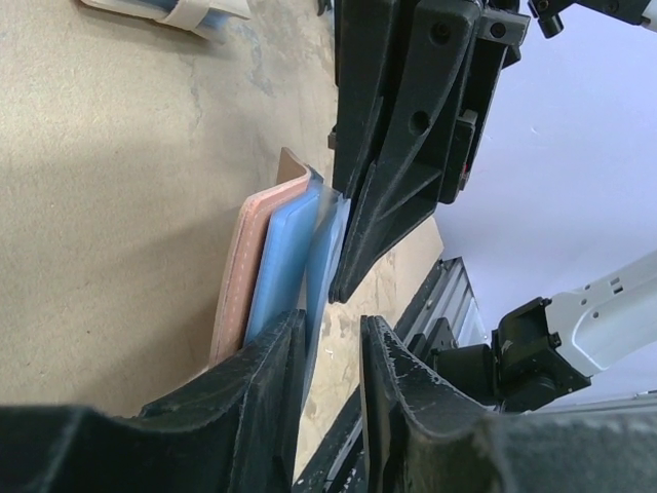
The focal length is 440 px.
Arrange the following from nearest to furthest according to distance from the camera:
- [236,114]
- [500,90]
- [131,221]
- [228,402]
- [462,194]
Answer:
[228,402] < [131,221] < [236,114] < [500,90] < [462,194]

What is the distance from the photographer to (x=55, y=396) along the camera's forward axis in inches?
6.49

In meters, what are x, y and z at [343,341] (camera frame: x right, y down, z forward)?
(0.012, 0.075, 0.349)

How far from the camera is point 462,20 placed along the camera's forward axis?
6.12 inches

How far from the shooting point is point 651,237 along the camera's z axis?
0.60 m

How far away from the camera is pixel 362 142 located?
183 millimetres

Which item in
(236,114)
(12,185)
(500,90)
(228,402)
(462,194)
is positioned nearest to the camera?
(228,402)

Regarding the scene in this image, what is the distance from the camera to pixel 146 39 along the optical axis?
9.83 inches

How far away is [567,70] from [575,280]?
0.31 metres

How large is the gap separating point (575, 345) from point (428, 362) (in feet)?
0.48

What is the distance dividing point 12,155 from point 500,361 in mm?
406

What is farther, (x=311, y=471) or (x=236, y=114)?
(x=236, y=114)

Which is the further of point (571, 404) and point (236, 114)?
point (571, 404)

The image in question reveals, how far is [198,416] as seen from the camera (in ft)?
0.22

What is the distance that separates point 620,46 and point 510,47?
1.659 ft

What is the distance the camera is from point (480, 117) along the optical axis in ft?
0.67

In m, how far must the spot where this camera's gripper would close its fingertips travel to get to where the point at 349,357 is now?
0.21

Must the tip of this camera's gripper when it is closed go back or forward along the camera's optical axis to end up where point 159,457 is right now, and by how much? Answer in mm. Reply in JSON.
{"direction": "back", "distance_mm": 103}

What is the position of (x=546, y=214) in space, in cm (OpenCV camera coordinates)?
(33.2, -4.9, 65.2)

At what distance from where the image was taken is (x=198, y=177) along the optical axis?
25.8 cm

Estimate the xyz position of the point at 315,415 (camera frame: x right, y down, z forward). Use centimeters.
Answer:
(-0.8, 11.2, 29.5)

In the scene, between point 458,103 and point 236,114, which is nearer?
point 458,103

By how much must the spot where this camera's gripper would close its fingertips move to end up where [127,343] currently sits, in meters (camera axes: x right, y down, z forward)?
(-0.087, 0.016, 0.046)

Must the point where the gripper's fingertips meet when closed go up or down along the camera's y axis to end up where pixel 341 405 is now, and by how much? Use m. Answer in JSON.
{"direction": "down", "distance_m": 0.091}

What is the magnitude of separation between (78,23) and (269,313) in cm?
18.4

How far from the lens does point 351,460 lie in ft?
1.04

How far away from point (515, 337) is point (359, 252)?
11.51 inches
